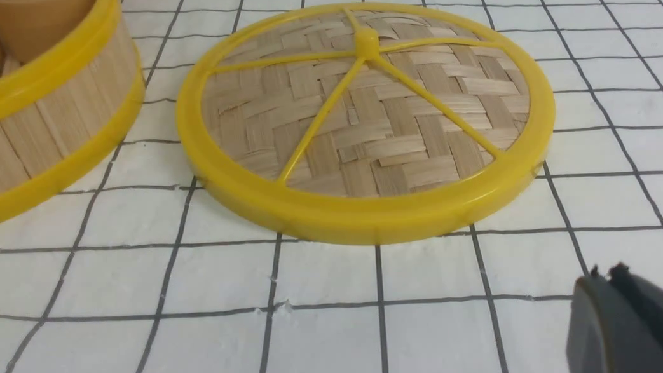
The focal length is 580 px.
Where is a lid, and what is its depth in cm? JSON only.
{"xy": [365, 120], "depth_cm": 30.0}
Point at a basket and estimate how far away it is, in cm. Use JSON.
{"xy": [47, 113], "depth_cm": 28.5}
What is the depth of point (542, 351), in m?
0.238
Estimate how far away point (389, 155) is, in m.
0.286
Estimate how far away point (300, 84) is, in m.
0.323
